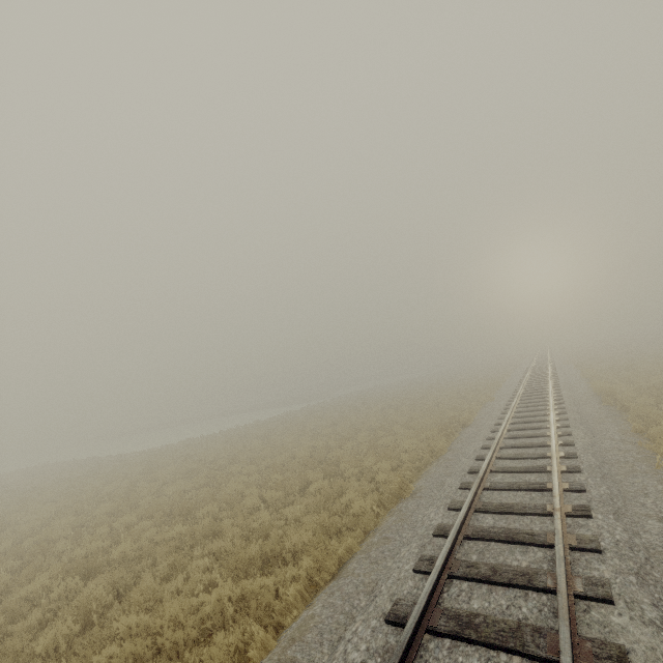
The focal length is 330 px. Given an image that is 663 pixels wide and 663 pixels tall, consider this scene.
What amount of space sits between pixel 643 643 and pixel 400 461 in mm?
9444

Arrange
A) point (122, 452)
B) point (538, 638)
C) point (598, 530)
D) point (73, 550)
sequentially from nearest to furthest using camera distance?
point (538, 638), point (598, 530), point (73, 550), point (122, 452)

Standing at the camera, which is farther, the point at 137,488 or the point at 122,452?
the point at 122,452

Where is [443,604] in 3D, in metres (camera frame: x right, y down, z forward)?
(1.50, 3.65, 4.43)

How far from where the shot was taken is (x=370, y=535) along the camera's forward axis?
7.39m

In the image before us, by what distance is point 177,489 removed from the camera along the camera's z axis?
14500mm

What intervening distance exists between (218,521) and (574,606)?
8.95m

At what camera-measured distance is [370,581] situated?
5438 mm

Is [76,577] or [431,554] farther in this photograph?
[76,577]

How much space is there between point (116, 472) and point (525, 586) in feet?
80.8

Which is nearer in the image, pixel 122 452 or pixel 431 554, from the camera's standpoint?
pixel 431 554

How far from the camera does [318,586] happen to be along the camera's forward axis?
20.4 ft

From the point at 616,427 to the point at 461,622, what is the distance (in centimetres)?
1044

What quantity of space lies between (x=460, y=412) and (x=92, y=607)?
679 inches

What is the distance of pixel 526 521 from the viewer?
19.7ft

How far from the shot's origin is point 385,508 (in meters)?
8.87

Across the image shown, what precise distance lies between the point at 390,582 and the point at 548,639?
220 centimetres

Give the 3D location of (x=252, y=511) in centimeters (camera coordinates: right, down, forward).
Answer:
(-255, 577, 1065)

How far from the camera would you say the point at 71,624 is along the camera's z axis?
5859mm

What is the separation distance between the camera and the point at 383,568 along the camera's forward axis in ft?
18.8

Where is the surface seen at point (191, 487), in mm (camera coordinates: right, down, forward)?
(-6146, 6827, 14516)

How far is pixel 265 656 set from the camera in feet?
14.9

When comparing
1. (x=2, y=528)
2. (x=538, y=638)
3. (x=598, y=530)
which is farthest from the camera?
(x=2, y=528)
